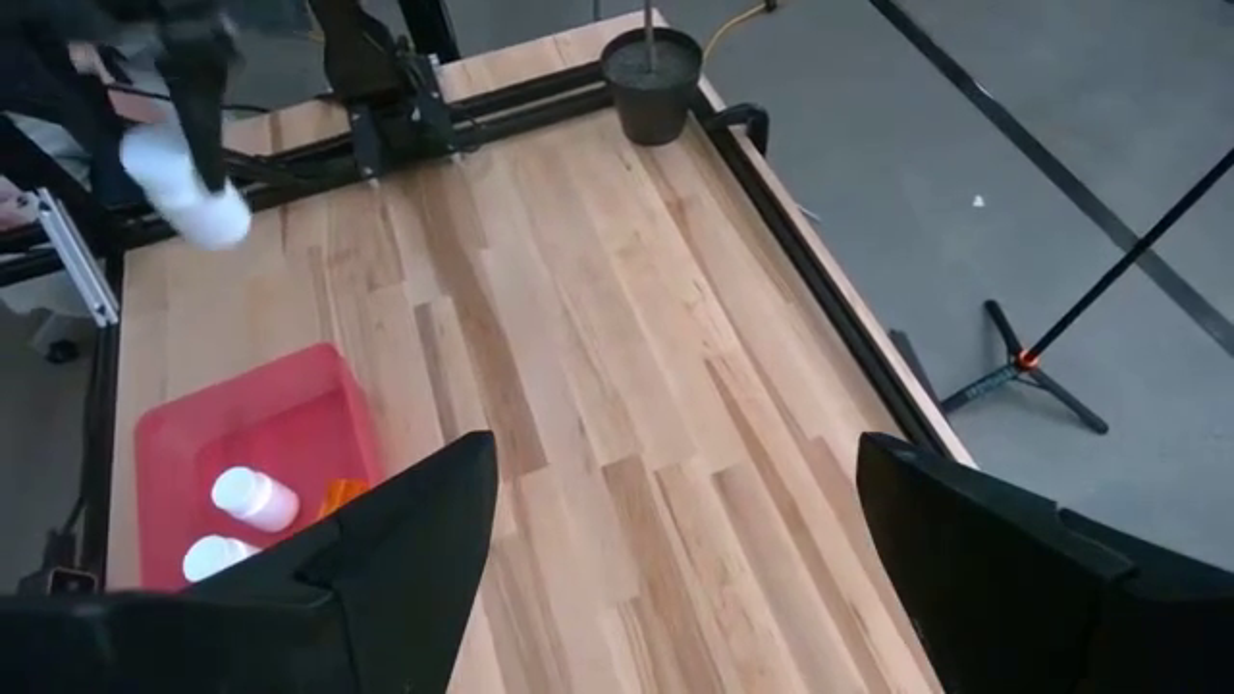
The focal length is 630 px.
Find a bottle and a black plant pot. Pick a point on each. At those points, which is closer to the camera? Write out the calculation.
Bottle: pixel (255, 500), depth ≈ 52.3 cm
Black plant pot: pixel (652, 93), depth ≈ 71.3 cm
Compare the depths: 52.3 < 71.3
Closer to the camera: bottle
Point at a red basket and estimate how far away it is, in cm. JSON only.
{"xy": [280, 423], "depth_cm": 62.3}
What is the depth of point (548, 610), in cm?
52.3
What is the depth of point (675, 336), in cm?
65.2
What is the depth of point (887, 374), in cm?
60.4
